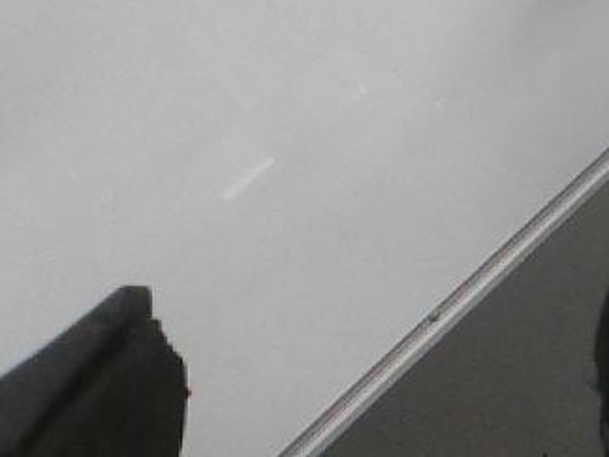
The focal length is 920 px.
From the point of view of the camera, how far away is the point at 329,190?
38.9 centimetres

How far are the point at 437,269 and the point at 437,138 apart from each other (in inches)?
2.76

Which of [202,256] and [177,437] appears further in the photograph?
[202,256]

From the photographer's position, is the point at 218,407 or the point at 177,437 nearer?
the point at 177,437

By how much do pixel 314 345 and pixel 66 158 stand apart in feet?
0.494

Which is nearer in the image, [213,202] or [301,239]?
[213,202]

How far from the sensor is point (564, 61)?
1.402ft

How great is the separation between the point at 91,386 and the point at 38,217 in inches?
9.50

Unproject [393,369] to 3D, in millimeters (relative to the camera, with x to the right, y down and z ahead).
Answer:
(44, 68, 453)

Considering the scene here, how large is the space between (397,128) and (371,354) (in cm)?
11.4

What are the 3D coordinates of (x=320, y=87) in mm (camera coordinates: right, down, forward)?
(6, -56, 364)

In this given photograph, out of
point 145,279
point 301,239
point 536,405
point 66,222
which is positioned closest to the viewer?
point 66,222

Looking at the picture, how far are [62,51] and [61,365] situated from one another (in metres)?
0.227

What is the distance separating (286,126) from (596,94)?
0.178 meters

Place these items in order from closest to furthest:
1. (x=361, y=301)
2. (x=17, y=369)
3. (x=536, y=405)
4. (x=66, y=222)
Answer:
(x=17, y=369)
(x=66, y=222)
(x=361, y=301)
(x=536, y=405)

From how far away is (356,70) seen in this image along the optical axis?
0.370 metres

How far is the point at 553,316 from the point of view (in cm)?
115.4

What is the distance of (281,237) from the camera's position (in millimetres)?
386

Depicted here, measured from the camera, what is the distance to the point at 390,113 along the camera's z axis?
0.388 m

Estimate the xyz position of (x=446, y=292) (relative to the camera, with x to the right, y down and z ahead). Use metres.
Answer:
(0.070, 0.032, 0.454)

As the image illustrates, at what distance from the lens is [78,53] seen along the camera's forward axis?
311 millimetres

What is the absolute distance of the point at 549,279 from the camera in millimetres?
1170

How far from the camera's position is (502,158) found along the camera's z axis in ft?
1.424
